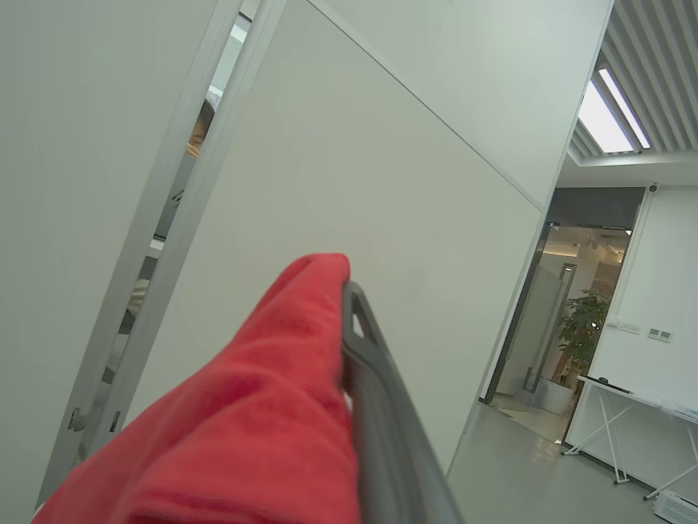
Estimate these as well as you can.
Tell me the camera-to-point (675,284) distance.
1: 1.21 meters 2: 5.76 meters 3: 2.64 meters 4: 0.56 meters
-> 3: 2.64 meters
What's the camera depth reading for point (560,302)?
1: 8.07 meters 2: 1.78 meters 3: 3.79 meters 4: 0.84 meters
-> 3: 3.79 meters
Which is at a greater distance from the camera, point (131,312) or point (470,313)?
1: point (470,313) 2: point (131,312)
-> 1: point (470,313)
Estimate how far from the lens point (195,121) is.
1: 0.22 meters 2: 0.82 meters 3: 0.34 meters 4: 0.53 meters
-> 4: 0.53 meters
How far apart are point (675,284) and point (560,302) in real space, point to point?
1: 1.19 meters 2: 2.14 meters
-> 1: 1.19 meters
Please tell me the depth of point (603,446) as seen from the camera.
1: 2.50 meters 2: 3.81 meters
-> 1: 2.50 meters
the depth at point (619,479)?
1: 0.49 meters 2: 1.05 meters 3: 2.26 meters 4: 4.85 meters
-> 3: 2.26 meters
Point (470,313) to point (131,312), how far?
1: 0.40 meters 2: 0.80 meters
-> 2: 0.80 meters
